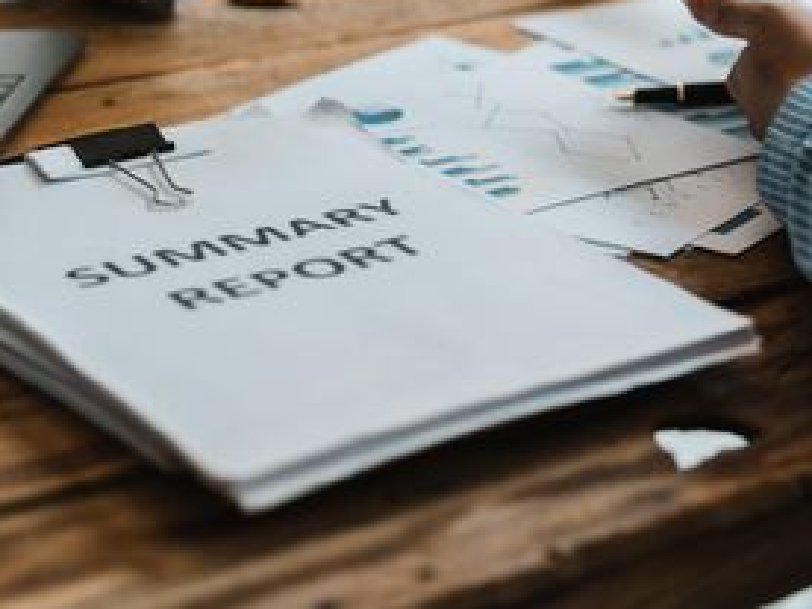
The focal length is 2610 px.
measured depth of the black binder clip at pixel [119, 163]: 1.078 metres
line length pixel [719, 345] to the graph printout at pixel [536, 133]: 0.238 metres
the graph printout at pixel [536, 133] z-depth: 1.175 metres
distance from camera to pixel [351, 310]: 0.957 metres
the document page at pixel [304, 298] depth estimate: 0.965 metres
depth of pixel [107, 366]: 0.922 metres
